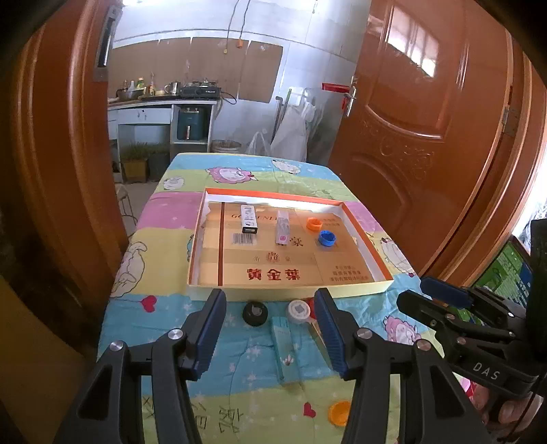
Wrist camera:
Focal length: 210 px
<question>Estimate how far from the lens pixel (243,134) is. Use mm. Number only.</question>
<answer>1925</answer>
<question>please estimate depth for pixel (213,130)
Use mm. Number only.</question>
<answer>1814</answer>
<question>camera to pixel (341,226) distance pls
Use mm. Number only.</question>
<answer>422</answer>
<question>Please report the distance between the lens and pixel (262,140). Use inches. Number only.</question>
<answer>51.5</answer>
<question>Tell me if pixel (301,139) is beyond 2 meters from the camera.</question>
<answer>No.</answer>
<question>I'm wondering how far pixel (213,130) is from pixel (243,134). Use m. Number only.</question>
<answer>0.305</answer>
